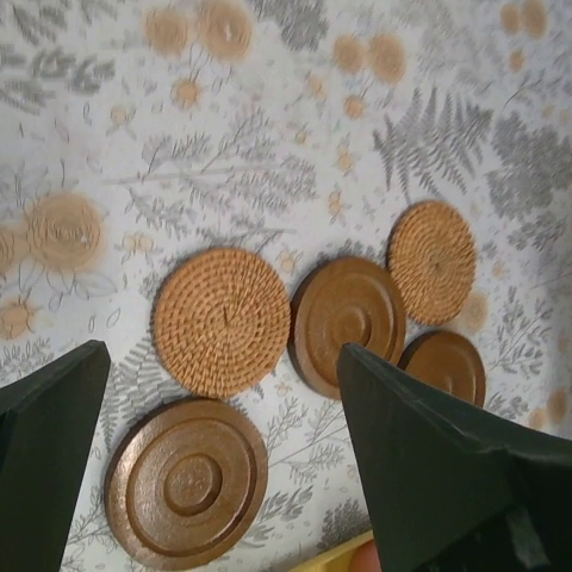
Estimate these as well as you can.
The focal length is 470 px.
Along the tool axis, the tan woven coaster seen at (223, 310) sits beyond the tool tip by 10.5 centimeters.
